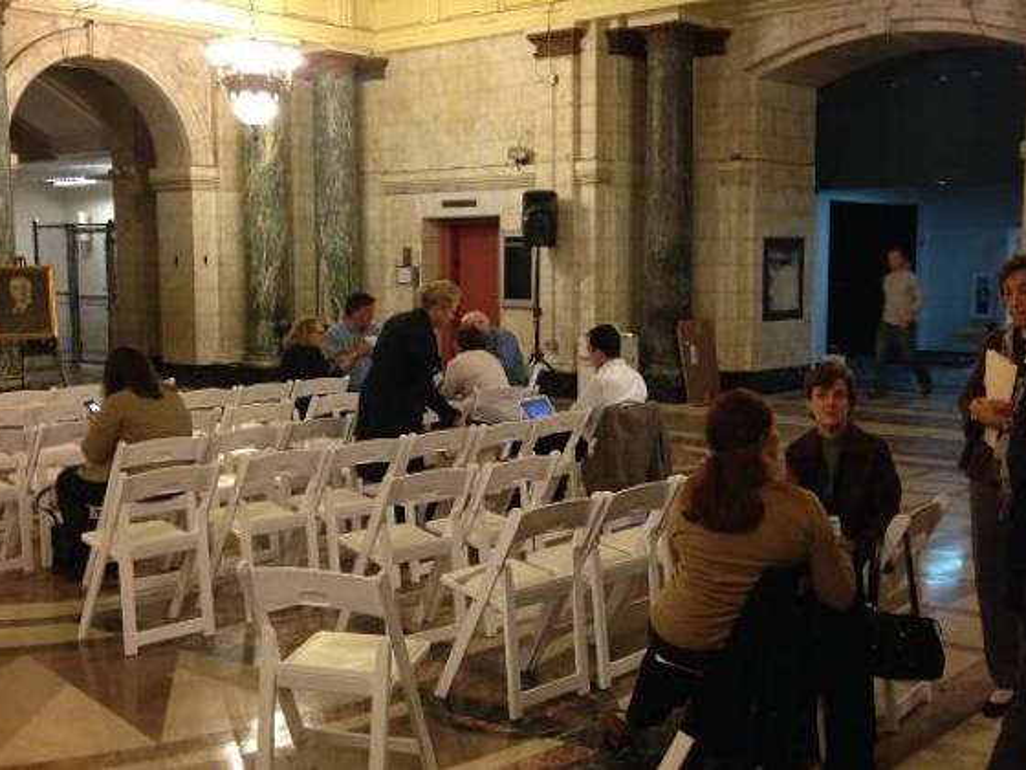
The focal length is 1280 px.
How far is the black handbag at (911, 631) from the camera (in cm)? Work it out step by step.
Edges: (907, 536), (910, 681)
Physical size ≈ 38.2 cm
Size in the image = √((910 − 907)² + (681 − 536)²) = 145 px
Distance from the camera = focal length × physical size / size in the image = 1280 × 38.2 / 145 = 337.2 cm
